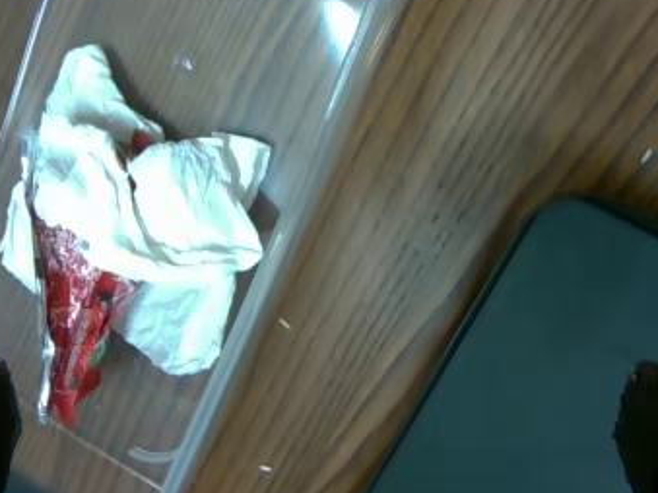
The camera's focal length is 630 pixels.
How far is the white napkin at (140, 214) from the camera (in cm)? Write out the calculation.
Real size ≈ 9.8 cm
Edges: (39, 155), (237, 271)
Size in pixels = √((237 − 39)² + (271 − 155)²) = 229 px
Distance = focal length × real size / size in pixels = 630 × 9.8 / 229 = 27.0 cm
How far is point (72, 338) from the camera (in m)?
0.28
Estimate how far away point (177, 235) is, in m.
0.26
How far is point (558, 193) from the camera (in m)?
0.25
